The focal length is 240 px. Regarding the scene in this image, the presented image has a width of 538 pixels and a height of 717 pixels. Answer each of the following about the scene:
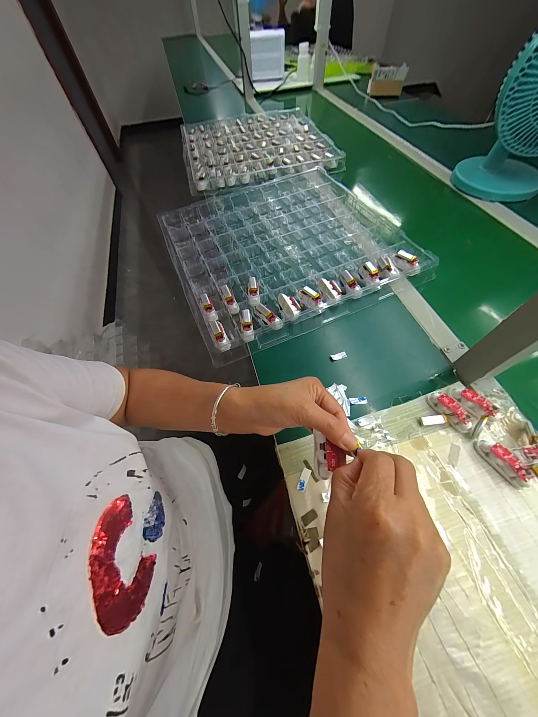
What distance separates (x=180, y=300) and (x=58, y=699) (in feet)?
5.159

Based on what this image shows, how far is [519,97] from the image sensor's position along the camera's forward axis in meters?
0.465

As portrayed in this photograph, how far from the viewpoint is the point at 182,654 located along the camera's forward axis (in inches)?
10.27

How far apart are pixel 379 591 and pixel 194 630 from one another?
263mm

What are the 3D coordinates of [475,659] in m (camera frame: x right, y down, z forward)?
(0.193, 0.282, 0.224)

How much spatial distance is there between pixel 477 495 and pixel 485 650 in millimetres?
136

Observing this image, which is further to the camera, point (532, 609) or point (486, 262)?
point (486, 262)

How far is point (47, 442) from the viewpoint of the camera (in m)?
0.192

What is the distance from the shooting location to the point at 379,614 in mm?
142

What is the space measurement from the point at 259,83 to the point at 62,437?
1.928 m

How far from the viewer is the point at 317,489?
0.300 m

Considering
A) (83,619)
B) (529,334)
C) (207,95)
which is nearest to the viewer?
(83,619)

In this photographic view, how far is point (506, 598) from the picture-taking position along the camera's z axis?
9.57 inches

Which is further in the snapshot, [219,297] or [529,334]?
[219,297]

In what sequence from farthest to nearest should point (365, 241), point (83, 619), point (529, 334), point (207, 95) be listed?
1. point (207, 95)
2. point (365, 241)
3. point (529, 334)
4. point (83, 619)

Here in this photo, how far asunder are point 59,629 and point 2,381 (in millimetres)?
173

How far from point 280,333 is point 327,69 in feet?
5.128

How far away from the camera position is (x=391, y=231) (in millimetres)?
516

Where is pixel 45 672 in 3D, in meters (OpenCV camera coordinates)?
(-0.131, 0.184, 0.140)

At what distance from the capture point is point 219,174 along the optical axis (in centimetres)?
70.6

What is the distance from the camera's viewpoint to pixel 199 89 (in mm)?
1277

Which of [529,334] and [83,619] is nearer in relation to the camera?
[83,619]

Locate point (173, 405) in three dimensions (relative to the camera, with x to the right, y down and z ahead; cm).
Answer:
(-12.0, 5.9, 30.0)
